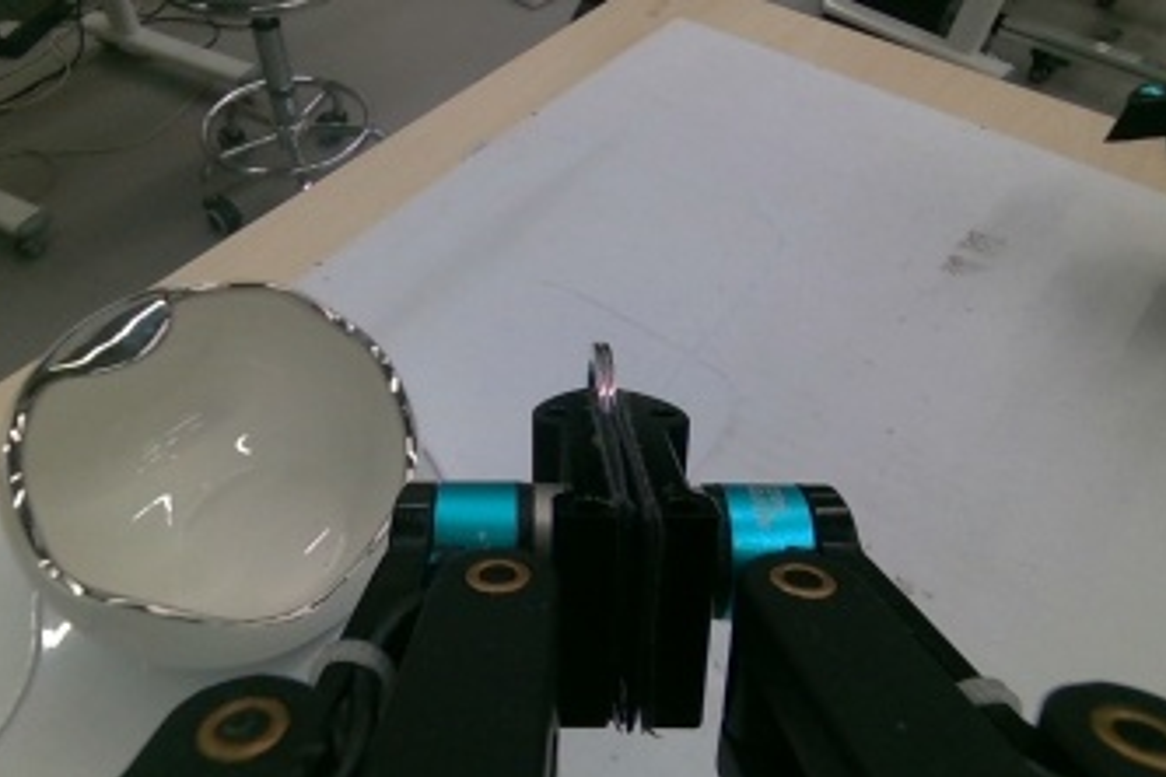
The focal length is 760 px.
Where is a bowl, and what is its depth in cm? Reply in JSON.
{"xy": [204, 460], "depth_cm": 30.4}
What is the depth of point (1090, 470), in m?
0.363
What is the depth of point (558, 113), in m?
0.536
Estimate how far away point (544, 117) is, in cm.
53.4
